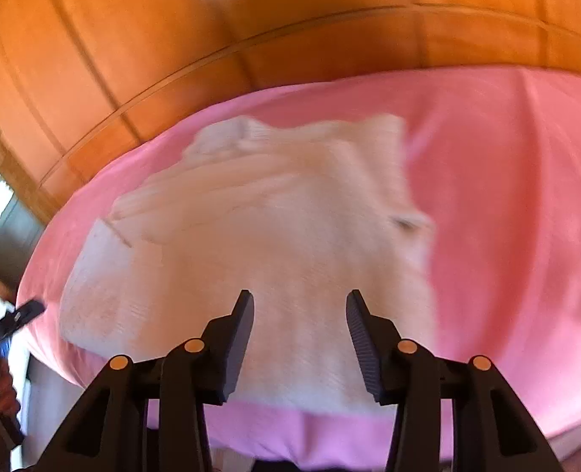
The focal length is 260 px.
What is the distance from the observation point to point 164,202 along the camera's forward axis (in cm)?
31.6

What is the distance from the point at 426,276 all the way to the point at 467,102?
10.85 inches

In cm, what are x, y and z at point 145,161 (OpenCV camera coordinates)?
(-31.6, -16.1, 49.7)

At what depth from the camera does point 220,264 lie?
8.56 inches

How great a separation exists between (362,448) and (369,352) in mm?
102

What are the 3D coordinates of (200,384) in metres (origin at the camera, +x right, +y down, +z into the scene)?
(-0.026, 0.042, 0.063)

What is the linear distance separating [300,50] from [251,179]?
1.152 ft

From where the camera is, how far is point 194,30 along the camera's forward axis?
400 millimetres

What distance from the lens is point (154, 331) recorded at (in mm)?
191

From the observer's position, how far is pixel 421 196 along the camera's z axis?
8.68 inches

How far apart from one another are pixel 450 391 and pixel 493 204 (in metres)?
0.20

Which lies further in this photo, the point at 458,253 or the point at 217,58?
the point at 217,58

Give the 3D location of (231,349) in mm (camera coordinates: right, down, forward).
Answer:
(-19, 37, 79)

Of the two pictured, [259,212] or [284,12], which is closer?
[259,212]

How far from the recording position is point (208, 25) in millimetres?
391

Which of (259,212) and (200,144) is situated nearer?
(259,212)

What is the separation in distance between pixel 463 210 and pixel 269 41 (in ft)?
1.54

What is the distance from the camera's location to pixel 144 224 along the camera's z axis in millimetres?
300

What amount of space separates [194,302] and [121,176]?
485mm

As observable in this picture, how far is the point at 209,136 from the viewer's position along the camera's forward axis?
1.225 ft

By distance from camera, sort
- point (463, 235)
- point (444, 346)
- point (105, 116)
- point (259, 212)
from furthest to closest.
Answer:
point (105, 116), point (259, 212), point (463, 235), point (444, 346)

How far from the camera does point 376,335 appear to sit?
0.08m

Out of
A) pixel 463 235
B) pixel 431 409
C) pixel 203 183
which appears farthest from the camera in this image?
pixel 203 183
